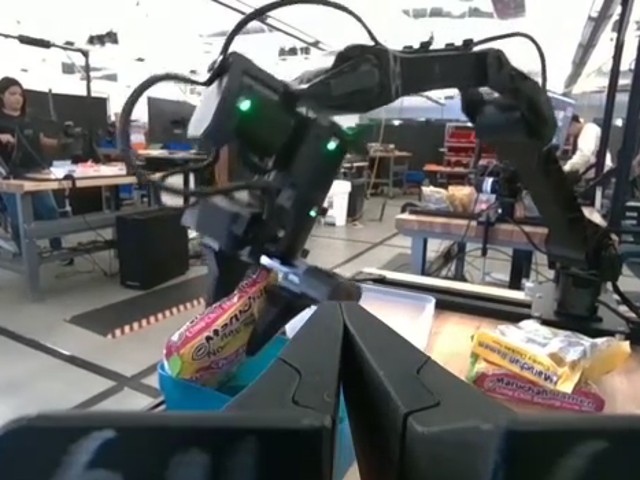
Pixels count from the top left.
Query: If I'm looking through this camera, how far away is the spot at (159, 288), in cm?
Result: The camera is 355.2cm from the spot at (159, 288).
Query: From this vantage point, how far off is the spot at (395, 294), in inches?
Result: The depth is 26.3in.
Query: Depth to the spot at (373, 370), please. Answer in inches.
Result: Estimated at 2.9in.
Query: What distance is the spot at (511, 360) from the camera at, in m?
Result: 0.481m or so.
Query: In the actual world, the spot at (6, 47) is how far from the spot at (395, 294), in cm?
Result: ~530.2cm
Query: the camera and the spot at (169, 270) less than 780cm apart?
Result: Yep
